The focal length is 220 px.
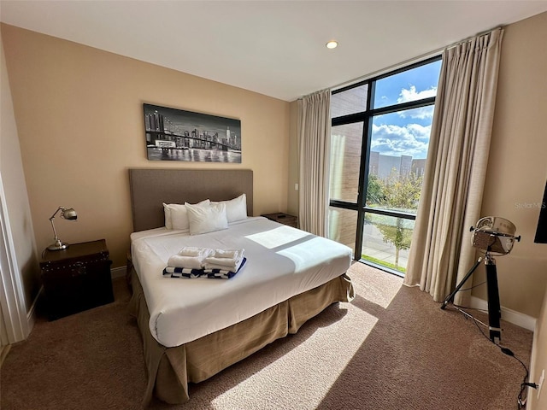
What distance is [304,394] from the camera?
4.53ft

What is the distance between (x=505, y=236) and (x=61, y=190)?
13.6 feet

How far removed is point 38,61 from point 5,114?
63 centimetres

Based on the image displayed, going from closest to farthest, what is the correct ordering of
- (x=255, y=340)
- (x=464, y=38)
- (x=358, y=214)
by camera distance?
1. (x=255, y=340)
2. (x=464, y=38)
3. (x=358, y=214)

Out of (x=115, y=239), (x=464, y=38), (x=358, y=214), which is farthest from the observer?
(x=358, y=214)

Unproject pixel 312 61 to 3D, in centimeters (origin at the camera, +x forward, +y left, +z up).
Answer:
(254, -45, 166)

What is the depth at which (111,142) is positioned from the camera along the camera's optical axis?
98.8 inches

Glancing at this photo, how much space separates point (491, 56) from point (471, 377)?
2582mm

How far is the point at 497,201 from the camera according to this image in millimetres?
2043

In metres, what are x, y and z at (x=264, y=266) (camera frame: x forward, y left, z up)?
(1.77, 0.07, -0.49)

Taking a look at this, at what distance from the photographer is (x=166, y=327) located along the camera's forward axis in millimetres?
1208

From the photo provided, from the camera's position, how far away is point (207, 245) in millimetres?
2256

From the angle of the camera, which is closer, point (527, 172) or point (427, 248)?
point (527, 172)

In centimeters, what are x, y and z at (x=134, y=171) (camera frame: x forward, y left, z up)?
(261, 165, 40)

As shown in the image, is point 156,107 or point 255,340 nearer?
point 255,340

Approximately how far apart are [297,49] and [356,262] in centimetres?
287

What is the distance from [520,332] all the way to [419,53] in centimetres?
280

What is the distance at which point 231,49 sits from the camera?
7.54 ft

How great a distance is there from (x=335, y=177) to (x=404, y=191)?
109 centimetres

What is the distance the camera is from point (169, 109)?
9.12ft

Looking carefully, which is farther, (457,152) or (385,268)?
(385,268)

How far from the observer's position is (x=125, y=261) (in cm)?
276

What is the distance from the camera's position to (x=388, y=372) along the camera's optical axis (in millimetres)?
1531
